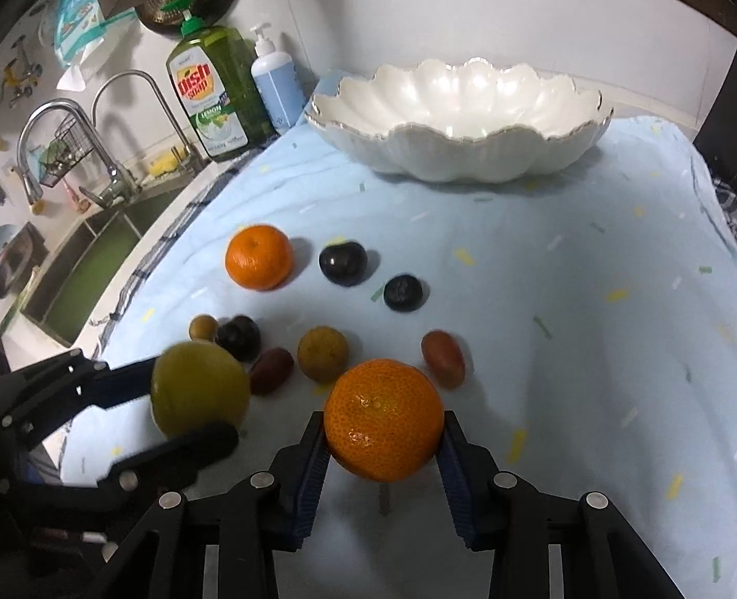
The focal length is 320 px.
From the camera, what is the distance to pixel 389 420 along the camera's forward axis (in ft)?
0.29

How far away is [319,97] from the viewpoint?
0.928ft

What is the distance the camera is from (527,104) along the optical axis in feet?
0.93

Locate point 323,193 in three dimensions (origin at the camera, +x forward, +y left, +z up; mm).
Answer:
(269, 40, 93)

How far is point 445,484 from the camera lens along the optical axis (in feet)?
0.27

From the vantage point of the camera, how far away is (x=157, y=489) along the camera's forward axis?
2.99 inches

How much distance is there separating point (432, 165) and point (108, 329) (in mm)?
327

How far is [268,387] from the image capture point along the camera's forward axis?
0.16 metres

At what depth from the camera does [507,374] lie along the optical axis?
137 mm

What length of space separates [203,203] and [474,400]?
35.6 cm

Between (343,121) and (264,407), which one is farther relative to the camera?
(343,121)

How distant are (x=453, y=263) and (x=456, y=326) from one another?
0.04 metres

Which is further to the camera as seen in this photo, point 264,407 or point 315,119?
point 315,119

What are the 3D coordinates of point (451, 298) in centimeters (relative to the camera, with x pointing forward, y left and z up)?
(17.2, -4.5, 0.1)

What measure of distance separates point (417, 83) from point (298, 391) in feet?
1.25

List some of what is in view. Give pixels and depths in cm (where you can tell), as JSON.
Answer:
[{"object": "green dish soap bottle", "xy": [212, 94], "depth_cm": 33.8}, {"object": "light blue cloth", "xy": [586, 339], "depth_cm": 13.6}, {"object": "blue pump bottle", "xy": [274, 84], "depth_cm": 35.4}, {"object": "sink", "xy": [87, 256]}, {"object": "empty white scalloped bowl", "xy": [456, 147], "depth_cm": 17.5}]

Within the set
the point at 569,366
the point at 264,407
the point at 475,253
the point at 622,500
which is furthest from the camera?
the point at 475,253

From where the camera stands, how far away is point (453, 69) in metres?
0.33
